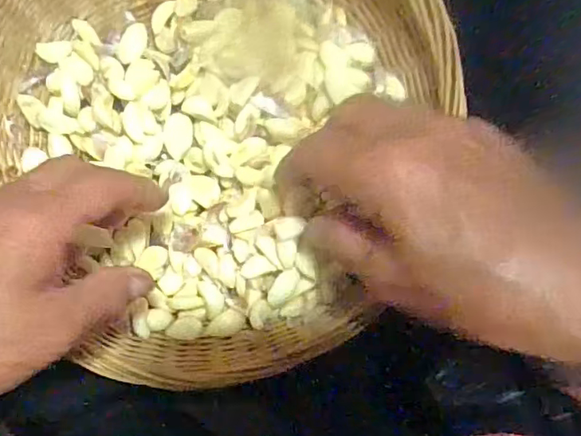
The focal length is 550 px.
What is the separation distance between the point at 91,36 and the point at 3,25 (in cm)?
4.9

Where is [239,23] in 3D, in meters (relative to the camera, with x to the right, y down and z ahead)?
(-0.030, -0.109, 0.315)

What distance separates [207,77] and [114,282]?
14.4 centimetres

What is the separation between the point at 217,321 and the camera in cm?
29.3

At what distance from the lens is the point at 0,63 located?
27.7cm

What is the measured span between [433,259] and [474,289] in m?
0.015

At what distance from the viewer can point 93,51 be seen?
0.300m

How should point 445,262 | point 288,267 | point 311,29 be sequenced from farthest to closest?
point 311,29 > point 288,267 > point 445,262

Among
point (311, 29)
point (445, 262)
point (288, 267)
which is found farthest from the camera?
point (311, 29)

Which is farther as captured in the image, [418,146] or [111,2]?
[111,2]

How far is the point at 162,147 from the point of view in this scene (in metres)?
0.315

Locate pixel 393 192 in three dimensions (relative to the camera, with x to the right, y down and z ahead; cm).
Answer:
(3.3, -0.8, 20.0)

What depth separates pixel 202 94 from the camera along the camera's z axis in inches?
12.43

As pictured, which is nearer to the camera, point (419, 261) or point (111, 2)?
point (419, 261)

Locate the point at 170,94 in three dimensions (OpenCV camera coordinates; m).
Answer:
(-0.069, -0.071, 0.313)

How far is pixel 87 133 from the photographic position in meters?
0.300

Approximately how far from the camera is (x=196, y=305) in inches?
11.67

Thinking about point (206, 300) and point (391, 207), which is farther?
point (206, 300)

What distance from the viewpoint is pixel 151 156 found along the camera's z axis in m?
0.311

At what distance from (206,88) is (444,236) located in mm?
173

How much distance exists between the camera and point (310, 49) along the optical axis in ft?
0.995

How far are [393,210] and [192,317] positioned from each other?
0.459 ft

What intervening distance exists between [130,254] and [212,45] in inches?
5.01
